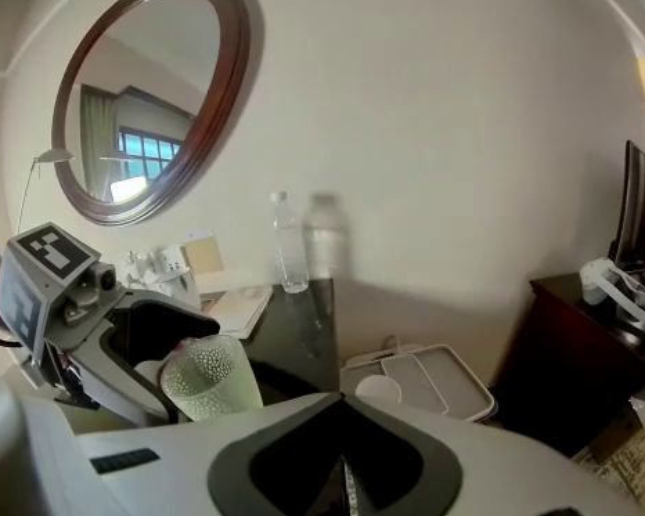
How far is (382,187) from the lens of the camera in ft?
1.545

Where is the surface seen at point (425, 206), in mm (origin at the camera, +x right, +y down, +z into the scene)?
(251, -132, 478)

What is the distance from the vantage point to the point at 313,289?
477 millimetres

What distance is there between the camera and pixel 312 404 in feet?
0.285

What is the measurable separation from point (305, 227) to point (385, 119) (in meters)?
0.311

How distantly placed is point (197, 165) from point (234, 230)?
0.180 m

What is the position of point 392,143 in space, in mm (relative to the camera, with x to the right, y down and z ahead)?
(153, -267, 440)

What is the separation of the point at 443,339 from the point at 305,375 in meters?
0.562

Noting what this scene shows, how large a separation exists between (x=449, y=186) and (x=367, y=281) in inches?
12.75

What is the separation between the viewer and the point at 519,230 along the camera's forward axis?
1.569ft

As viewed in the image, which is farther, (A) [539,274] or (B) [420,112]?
(A) [539,274]

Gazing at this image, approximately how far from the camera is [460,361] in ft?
1.390

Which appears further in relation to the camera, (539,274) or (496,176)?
(539,274)

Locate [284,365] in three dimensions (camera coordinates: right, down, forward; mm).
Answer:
(-56, 149, 267)

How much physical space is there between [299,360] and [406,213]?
1.337ft

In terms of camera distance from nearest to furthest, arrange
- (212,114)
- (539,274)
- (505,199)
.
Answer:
(212,114) → (505,199) → (539,274)

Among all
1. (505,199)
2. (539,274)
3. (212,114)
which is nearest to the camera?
(212,114)

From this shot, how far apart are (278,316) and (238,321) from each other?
0.250 feet

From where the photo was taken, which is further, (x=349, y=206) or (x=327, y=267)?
(x=327, y=267)

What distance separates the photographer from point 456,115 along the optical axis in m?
0.409

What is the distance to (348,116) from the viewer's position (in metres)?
0.428

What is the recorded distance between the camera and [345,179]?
0.469 metres

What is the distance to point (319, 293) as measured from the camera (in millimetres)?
457
